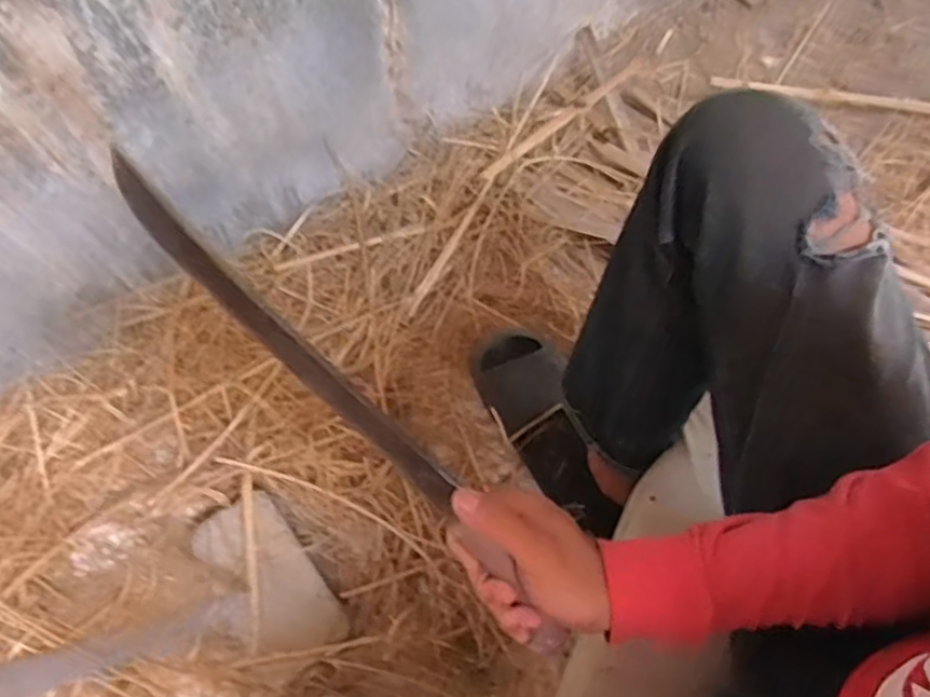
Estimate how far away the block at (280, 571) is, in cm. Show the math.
Endpoints: (217, 511), (307, 649)
Actual span ≈ 19.3 cm
Apparent span = √((307 - 217)² + (649 - 511)²) = 165 px
Focal length ≈ 680 px
Depth = focal length · actual span / apparent span = 680 · 19.3 / 165 = 79.5 cm
